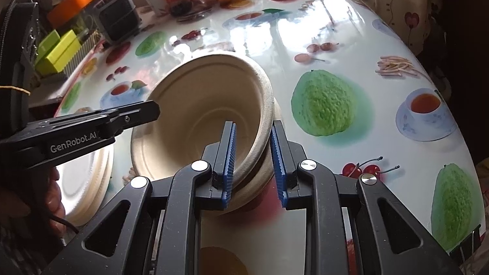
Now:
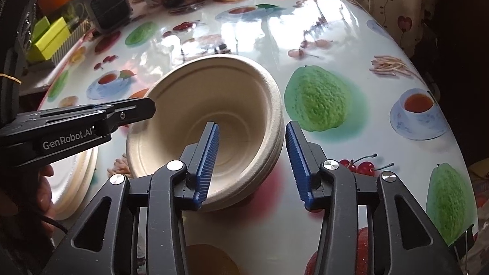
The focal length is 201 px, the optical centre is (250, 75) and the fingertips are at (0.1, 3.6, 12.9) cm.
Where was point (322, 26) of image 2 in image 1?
[327, 29]
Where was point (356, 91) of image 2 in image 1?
[362, 94]
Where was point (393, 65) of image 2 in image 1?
[399, 65]
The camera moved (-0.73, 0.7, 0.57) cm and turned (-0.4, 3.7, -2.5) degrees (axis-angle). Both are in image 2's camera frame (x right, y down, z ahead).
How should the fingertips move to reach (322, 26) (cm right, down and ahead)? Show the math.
In image 1: (327, 29)
Lens distortion: small
With the camera's turn undone = (327, 29) rotated by (0.4, -3.7, 2.5) degrees = (314, 32)
Disparity in x = 314 - 322 = -8 px, too small to triangulate
Depth ≈ 29.8 cm
Right of the camera ≈ 11.4 cm
Down from the camera ≈ -7.7 cm
Offset = (right, down, depth) - fingertips = (11.4, -7.7, 29.8) - (0.1, 3.6, 12.9) = (11.3, -11.3, 16.9) cm
Would the fingertips close on that exact spot? no
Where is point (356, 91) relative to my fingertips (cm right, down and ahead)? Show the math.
In image 1: (362, 94)
Lens distortion: too large to triangulate
Depth ≈ 20.2 cm
Right of the camera ≈ 12.0 cm
Down from the camera ≈ 1.8 cm
Offset = (right, down, depth) - fingertips = (12.0, 1.8, 20.2) - (0.1, 3.6, 12.9) = (11.9, -1.8, 7.3) cm
Would the fingertips close on that exact spot? no
